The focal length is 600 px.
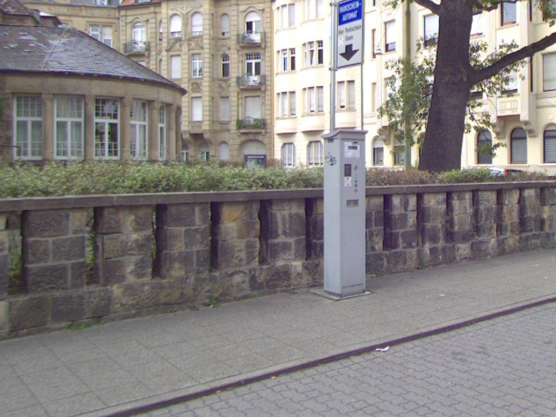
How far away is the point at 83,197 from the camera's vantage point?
5.56m

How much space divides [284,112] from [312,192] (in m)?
43.6

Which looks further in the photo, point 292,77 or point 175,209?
point 292,77

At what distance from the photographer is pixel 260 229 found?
6586mm

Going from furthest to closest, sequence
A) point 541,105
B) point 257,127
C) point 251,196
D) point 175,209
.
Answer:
point 257,127 → point 541,105 → point 251,196 → point 175,209

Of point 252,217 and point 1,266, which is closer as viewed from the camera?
point 1,266

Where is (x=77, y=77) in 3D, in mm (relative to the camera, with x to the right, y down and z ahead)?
(-7947, -5111, 24923)

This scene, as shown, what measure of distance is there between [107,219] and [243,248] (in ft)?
4.78

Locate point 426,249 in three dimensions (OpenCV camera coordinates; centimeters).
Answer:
(200, 53, 796)

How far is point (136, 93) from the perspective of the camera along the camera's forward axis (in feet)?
85.9

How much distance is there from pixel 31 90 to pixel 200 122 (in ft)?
95.5

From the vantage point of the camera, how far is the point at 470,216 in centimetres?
848

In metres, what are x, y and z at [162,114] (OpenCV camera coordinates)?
(-5.27, -4.24, 28.53)

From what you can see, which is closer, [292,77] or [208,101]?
[292,77]

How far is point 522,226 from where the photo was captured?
921 cm

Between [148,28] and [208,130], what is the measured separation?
11.8 meters

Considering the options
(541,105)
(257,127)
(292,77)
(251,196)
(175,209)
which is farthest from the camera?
(257,127)

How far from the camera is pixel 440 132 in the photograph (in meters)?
14.8

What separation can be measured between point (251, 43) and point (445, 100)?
128 ft

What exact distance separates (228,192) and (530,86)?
2772 cm

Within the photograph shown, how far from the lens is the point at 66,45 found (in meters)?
27.0

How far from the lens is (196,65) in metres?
53.4

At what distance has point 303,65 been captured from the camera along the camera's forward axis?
4704 centimetres
